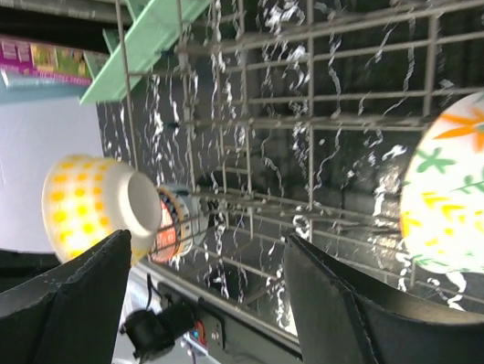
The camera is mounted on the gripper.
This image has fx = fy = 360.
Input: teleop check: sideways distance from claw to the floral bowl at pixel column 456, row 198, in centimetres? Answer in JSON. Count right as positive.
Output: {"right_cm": 13.7}
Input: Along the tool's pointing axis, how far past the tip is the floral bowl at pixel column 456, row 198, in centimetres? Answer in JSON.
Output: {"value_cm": 4.0}
